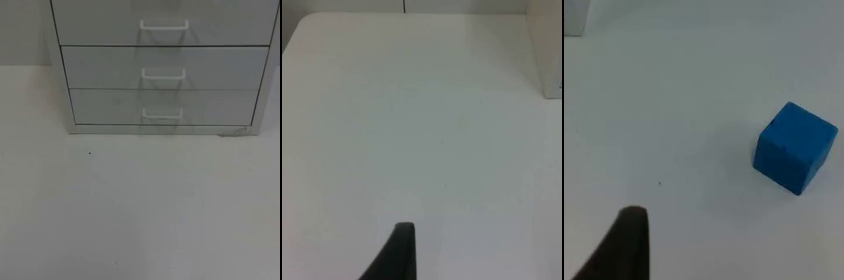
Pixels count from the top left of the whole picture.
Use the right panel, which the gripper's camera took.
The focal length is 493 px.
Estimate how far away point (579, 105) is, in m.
0.500
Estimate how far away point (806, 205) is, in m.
0.427
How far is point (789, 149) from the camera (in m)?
0.402
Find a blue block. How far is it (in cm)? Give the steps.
Pixel: (794, 146)
Opposite edges: (772, 179), (813, 114)
Size in the image = sqrt((813 - 772)^2 + (179 - 114)^2) = 77 px
Real size ≈ 6.8 cm
Depth = focal length * real size / size in the image = 493 * 6.8 / 77 = 43.5 cm
